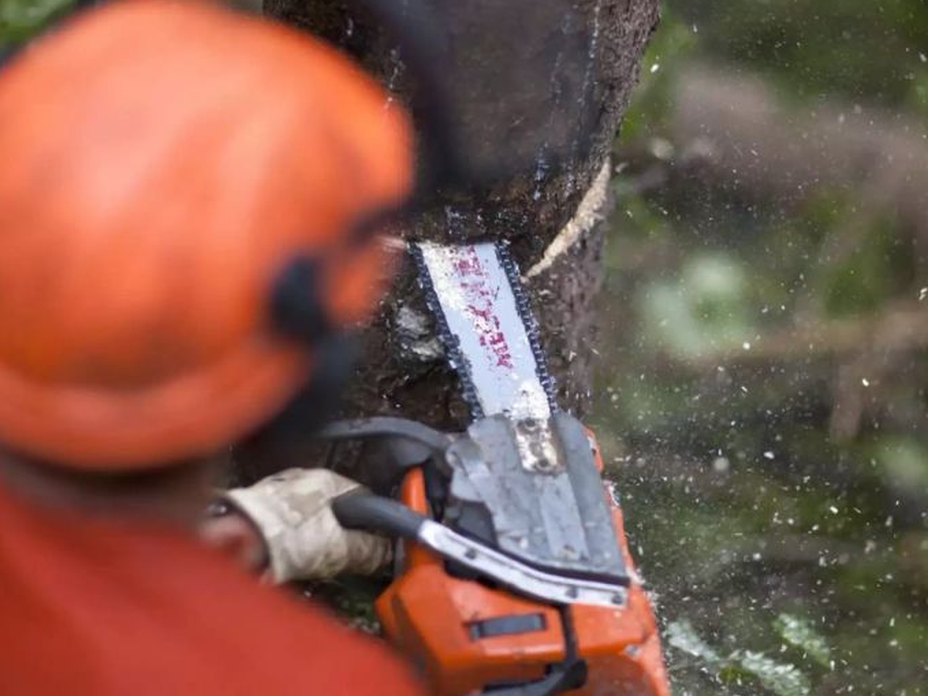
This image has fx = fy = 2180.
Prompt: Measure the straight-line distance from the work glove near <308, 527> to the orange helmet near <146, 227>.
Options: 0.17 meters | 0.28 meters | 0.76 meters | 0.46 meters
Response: 0.46 meters

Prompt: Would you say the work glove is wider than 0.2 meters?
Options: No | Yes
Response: No

